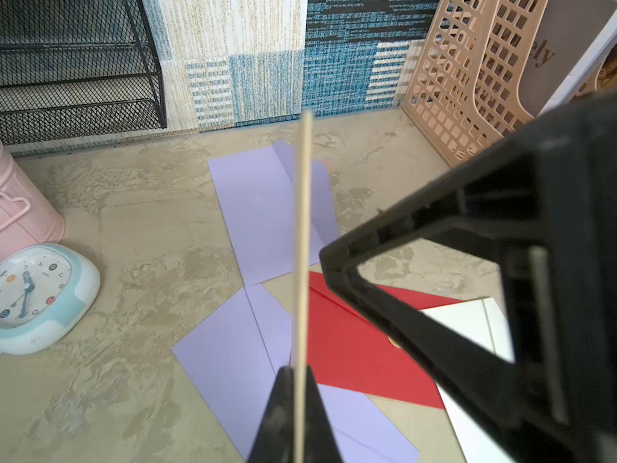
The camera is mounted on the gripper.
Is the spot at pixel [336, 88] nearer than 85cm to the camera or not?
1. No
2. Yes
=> 2.
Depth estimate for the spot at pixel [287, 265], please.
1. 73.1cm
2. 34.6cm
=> 2.
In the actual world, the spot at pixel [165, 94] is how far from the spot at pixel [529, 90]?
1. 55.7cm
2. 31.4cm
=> 1.
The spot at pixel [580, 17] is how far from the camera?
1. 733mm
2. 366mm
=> 2.
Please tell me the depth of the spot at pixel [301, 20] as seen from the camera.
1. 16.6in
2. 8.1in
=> 1.
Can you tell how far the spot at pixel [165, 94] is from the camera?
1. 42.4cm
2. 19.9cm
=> 1.
